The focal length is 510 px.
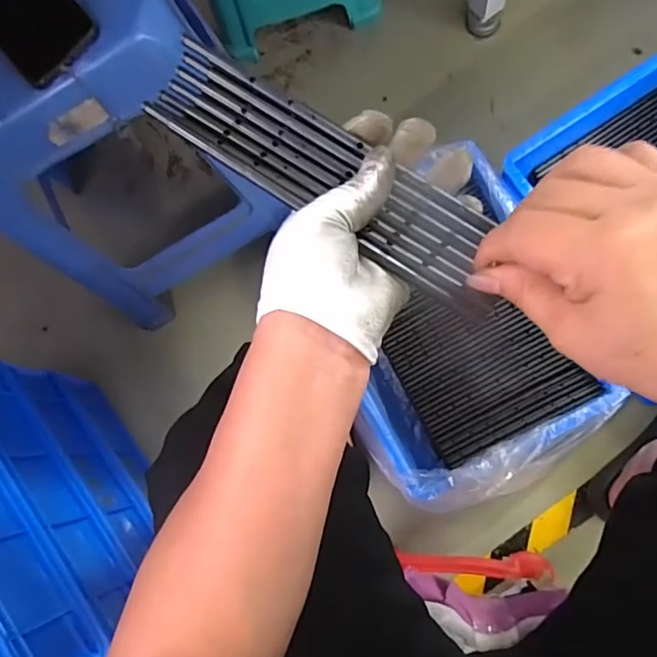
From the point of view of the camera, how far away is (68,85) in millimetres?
471

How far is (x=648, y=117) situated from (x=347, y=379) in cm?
78.2

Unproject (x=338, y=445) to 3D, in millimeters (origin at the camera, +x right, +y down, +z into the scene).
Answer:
(6, 66, 274)

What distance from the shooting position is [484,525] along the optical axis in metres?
0.736

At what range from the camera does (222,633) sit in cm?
25.4

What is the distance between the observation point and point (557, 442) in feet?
2.105

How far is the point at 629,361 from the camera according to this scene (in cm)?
21.2

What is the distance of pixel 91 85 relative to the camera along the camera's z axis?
1.575 ft

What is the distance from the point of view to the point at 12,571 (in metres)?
0.469

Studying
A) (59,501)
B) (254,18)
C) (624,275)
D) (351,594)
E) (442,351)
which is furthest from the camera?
(254,18)

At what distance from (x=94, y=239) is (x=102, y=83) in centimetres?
53.5

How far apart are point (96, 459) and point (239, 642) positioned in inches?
20.09

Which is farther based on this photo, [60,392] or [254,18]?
[254,18]

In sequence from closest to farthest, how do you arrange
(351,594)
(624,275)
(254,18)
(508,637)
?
(624,275) → (351,594) → (508,637) → (254,18)

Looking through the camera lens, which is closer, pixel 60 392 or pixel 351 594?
pixel 351 594

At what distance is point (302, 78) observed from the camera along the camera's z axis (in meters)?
0.913

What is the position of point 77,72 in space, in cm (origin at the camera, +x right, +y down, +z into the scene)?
(-21.2, -21.2, 46.8)

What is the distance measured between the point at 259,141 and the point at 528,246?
0.537ft

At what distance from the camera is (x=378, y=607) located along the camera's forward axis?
36.9cm

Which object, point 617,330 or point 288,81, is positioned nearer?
point 617,330

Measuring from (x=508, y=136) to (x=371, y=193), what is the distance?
2.191 ft

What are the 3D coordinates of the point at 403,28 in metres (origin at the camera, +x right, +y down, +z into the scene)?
(0.127, -0.493, 0.915)

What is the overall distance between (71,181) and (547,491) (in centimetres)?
92.4
